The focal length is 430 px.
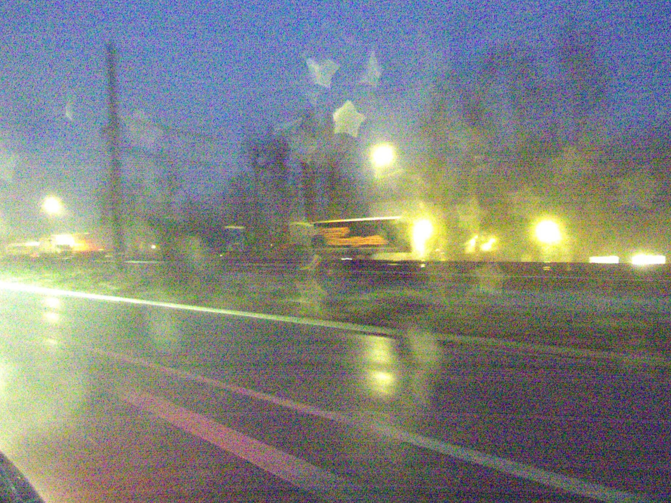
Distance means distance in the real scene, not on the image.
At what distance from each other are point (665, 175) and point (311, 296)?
126 feet

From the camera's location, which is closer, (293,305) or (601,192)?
(293,305)

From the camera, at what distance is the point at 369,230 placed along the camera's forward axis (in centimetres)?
3722

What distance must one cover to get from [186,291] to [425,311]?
26.7 ft

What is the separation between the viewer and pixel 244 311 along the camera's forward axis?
1053 centimetres

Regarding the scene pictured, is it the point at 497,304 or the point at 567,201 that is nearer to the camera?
the point at 497,304

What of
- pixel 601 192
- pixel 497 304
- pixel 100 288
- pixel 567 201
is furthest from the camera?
pixel 567 201

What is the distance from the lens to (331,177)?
51207mm

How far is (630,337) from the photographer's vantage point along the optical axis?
6.56 m

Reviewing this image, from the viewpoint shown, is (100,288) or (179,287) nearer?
(179,287)

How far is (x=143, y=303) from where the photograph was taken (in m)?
12.8

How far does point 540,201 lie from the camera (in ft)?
129

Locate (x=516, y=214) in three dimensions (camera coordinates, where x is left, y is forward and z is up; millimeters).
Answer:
(-17615, 41840, 3485)

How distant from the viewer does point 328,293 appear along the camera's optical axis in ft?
40.1

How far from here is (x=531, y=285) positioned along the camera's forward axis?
1129 centimetres

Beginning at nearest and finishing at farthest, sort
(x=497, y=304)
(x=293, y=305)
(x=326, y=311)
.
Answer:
(x=497, y=304) < (x=326, y=311) < (x=293, y=305)

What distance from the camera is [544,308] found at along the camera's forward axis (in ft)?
28.1

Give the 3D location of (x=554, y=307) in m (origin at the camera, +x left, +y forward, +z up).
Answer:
(-4.29, 8.44, -1.08)

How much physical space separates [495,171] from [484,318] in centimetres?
3783

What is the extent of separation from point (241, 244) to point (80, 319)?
40.9 metres

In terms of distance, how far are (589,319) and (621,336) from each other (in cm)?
79

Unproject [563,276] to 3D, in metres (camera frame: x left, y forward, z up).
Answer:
(-5.77, 10.86, -0.62)

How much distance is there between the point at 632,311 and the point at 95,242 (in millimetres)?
74002
